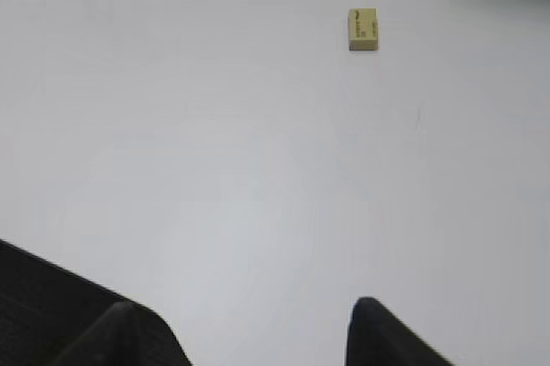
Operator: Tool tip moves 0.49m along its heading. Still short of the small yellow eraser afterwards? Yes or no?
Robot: no
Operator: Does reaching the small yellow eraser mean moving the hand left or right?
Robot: right
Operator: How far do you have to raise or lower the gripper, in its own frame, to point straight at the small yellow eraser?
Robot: up 0.056m
